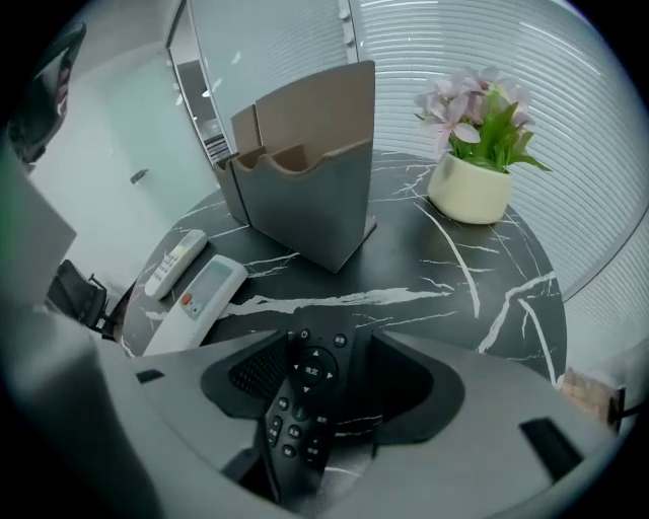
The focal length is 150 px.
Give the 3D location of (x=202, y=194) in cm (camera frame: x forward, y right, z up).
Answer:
(157.7, -162.2, 82.6)

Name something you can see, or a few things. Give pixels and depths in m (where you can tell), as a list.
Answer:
- desk [476,304]
- container [304,182]: 0.104 m
- black remote control [302,404]

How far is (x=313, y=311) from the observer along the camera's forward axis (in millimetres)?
126

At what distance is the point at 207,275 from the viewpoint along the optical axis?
144 mm

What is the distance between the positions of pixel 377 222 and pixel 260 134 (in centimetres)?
20.1

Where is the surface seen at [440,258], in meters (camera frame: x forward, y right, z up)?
(0.138, 0.117, -0.001)

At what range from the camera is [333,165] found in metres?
0.084

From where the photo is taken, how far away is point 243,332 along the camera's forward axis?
119 millimetres

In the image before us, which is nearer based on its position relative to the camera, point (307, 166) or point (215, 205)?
point (307, 166)

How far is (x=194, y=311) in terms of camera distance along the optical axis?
115mm

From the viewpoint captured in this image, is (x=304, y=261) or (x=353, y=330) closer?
(x=353, y=330)

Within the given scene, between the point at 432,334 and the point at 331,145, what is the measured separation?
181 millimetres

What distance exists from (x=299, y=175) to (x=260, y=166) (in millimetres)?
56

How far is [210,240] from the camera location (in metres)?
0.222

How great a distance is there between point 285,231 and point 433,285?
0.157 m

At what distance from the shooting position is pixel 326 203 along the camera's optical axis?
4.12 inches

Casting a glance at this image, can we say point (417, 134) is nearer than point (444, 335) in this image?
No

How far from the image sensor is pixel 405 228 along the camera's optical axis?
6.89 inches
